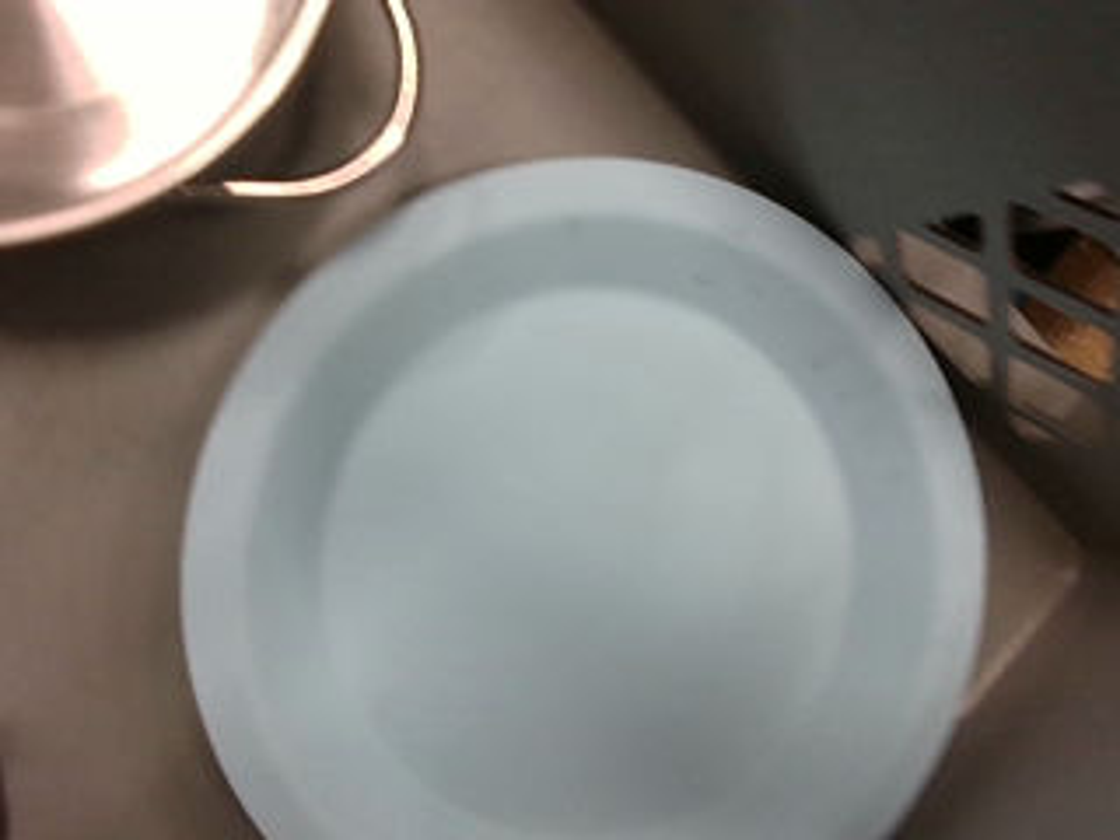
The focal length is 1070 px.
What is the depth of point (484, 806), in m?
0.222
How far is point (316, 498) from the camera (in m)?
0.211
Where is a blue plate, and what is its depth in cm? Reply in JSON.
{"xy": [561, 509], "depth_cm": 22.5}
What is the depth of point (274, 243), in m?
0.211
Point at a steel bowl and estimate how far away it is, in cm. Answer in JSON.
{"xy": [141, 99], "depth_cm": 20.3}
